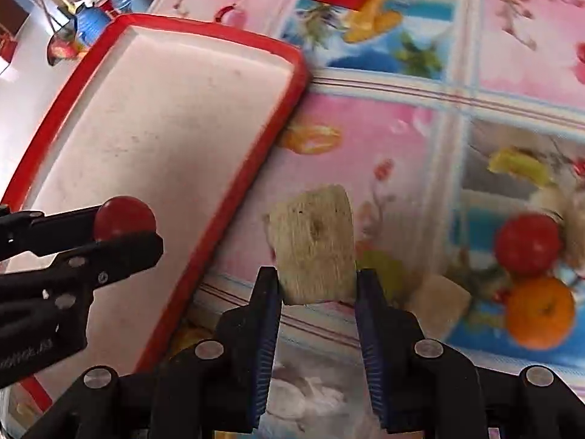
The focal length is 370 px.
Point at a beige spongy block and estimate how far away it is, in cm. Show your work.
Location: (310, 229)
Endpoints: (305, 192), (316, 301)
Size in pixels = sqrt((316 - 305)**2 + (301 - 192)**2) = 110 px
Real size ~ 3.5 cm
Depth = focal length * real size / size in pixels = 370 * 3.5 / 110 = 11.8 cm
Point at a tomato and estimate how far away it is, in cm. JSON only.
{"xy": [124, 215], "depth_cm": 16.4}
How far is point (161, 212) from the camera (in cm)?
23.2
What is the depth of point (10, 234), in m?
0.14
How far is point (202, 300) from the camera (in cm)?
21.0
